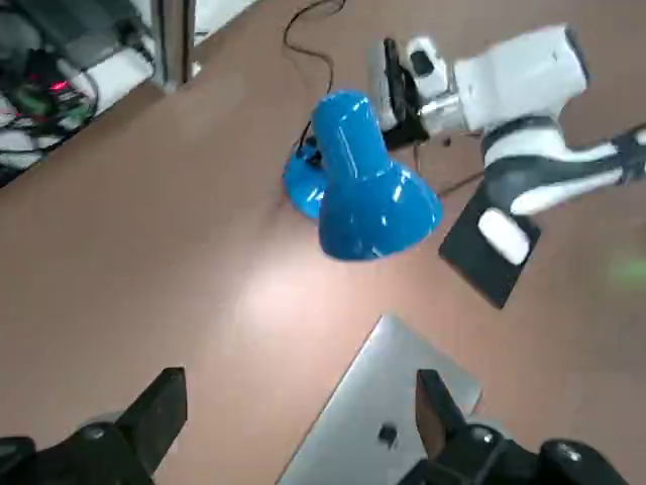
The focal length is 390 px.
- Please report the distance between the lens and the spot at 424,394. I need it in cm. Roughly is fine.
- The camera is 12 cm from the spot at 424,394.
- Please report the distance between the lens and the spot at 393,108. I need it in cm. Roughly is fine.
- The camera is 43 cm from the spot at 393,108.
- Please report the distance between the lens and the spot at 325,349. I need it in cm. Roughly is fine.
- The camera is 58 cm from the spot at 325,349.
